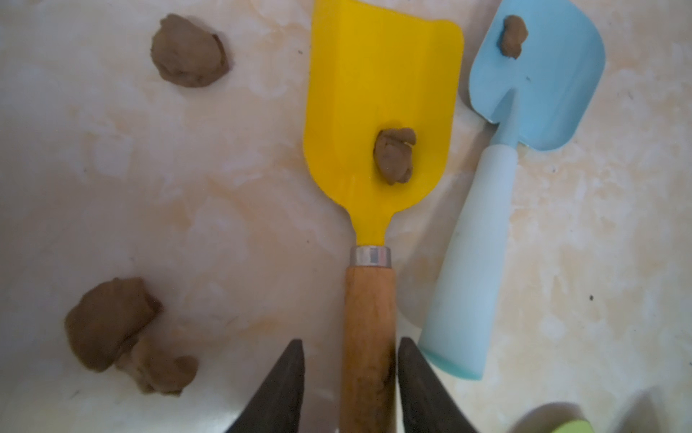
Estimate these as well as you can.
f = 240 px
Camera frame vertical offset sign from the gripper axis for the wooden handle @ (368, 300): up
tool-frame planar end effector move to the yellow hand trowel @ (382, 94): 2 centimetres right; 8 centimetres up
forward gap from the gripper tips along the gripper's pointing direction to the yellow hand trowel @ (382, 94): 6 centimetres
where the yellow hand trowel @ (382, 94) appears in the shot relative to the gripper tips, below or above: above
